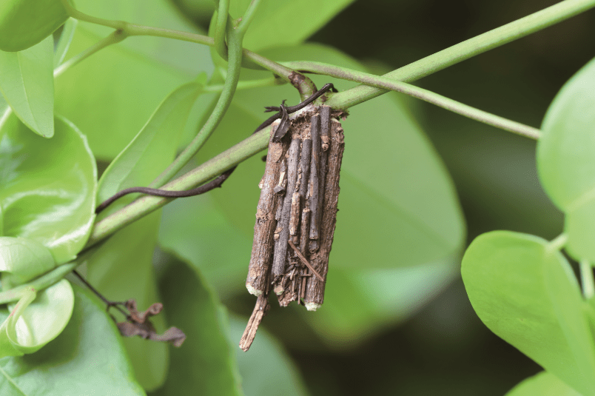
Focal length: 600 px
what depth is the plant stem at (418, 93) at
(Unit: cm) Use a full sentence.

Along the camera's viewing axis, the plant stem at (418, 93) is 8.1 cm out.

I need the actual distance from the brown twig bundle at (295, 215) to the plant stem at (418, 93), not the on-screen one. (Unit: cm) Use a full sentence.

The segment joining the brown twig bundle at (295, 215) and the plant stem at (418, 93) has a length of 2.3 cm.

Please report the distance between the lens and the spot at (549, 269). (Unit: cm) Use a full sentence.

The scene depth at the spot at (549, 269) is 7.1 cm.

